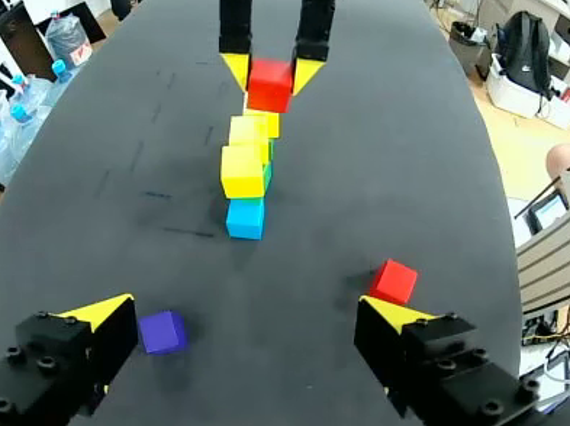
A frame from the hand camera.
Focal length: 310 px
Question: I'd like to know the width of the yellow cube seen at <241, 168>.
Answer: Roughly 30 mm

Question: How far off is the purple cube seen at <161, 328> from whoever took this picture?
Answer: Roughly 224 mm

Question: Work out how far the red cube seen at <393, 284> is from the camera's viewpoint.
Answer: Roughly 223 mm

